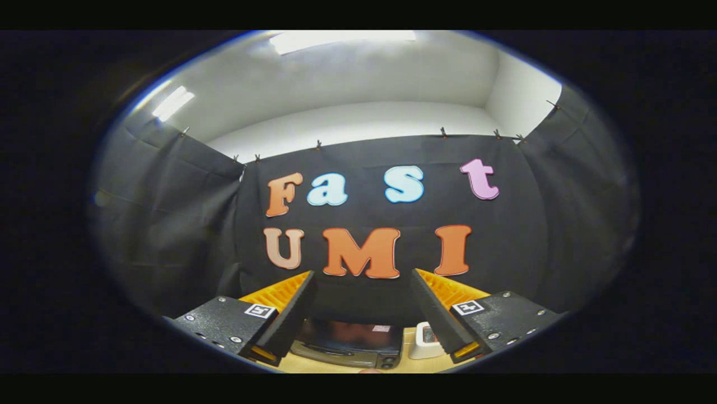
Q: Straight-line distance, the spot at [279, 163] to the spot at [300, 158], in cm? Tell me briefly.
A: Close to 16.8cm.
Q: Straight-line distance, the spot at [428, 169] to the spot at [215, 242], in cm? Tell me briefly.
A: Close to 138.9cm.
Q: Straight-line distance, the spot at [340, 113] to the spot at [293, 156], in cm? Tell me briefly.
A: Close to 116.5cm.
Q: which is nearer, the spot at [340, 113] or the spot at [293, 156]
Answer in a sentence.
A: It's the spot at [293, 156].
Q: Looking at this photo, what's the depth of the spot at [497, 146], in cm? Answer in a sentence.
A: It's 85.7cm away.
